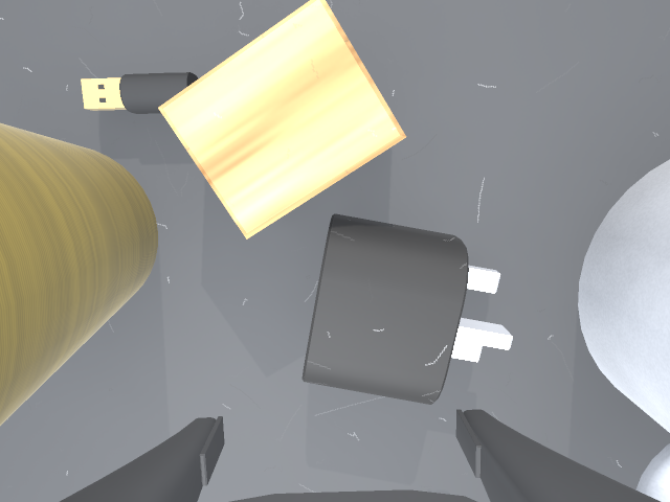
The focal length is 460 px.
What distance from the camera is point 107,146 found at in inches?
5.53

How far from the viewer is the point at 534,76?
0.435 ft

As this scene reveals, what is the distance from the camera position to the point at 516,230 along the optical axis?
14.1 centimetres

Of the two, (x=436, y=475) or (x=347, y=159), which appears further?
(x=436, y=475)

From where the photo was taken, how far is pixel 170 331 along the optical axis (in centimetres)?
15.1

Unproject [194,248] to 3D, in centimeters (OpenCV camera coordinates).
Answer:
(-4.5, -0.1, 14.6)

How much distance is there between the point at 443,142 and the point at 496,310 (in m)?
0.056

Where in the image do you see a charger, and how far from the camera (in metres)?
[395,311], 0.110 metres

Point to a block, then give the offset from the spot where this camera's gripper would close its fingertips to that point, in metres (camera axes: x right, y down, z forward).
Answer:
[283, 118], offset (-0.013, -0.075, -0.018)

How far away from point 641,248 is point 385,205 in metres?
0.069

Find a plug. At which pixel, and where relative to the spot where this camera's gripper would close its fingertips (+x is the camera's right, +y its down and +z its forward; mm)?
[134, 91], offset (-56, -89, 5)

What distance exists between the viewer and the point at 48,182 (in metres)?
0.090

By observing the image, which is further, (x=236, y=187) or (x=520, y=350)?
(x=520, y=350)

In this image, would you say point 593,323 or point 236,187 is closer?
point 236,187

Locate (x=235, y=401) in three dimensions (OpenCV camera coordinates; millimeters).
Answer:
(-34, 51, 155)

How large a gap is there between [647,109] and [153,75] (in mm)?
141

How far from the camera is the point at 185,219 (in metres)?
0.144

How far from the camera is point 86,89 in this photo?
12.8 cm

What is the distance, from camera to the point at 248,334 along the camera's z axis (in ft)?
0.493
